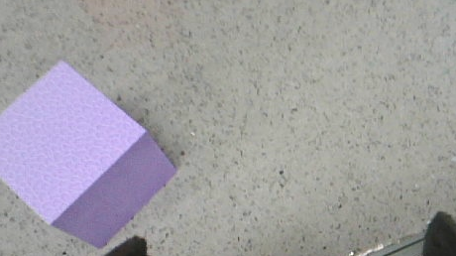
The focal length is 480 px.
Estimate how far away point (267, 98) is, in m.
0.305
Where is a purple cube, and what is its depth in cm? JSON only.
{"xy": [63, 145], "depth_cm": 22.9}
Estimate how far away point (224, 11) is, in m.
0.326
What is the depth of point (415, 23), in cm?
32.3
